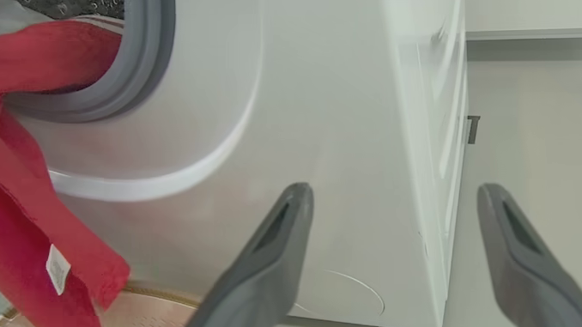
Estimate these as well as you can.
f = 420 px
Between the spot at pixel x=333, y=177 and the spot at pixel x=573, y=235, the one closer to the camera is the spot at pixel x=333, y=177.
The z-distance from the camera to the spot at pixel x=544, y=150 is 62.9 cm.
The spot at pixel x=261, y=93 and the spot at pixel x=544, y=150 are 56.1 cm apart.
